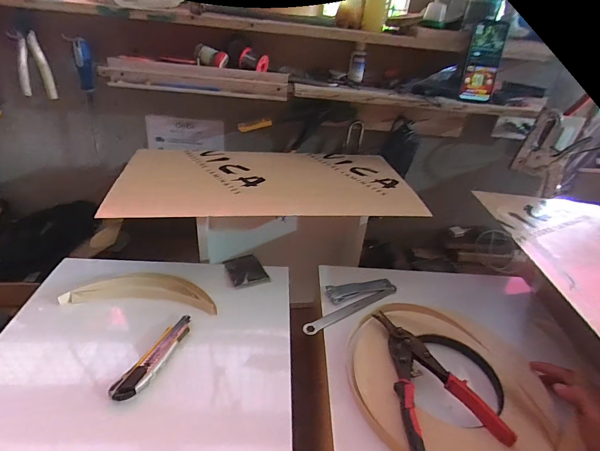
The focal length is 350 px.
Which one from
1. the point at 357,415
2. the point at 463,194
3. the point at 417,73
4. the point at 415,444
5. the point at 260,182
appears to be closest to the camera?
the point at 415,444

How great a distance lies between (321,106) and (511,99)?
0.48 meters

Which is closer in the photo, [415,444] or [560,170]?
[415,444]

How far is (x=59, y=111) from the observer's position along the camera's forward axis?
94.7cm

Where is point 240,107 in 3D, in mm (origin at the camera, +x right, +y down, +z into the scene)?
(-165, -326, 973)

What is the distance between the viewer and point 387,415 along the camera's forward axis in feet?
1.53

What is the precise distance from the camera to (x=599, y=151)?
6.167 ft

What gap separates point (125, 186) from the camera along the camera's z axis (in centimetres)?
66.3

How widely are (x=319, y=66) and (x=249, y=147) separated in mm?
294

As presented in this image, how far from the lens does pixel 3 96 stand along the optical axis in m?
0.94

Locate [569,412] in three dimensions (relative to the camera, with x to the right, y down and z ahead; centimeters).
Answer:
(36.3, 25.2, 47.3)

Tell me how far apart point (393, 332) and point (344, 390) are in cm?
12.4

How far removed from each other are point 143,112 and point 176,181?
398 millimetres

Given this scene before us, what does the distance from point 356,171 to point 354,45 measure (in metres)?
0.32

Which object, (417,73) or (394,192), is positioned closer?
(394,192)

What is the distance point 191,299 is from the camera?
0.63m

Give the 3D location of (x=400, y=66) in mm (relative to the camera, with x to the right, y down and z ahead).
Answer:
(246, -388, 860)

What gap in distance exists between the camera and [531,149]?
0.90 m

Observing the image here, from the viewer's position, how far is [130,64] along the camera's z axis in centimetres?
80.1

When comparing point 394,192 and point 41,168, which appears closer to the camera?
point 394,192

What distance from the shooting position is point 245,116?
0.98 metres

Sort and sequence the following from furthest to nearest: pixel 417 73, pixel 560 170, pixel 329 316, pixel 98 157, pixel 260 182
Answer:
1. pixel 560 170
2. pixel 98 157
3. pixel 417 73
4. pixel 260 182
5. pixel 329 316

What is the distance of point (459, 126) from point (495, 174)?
0.19 meters
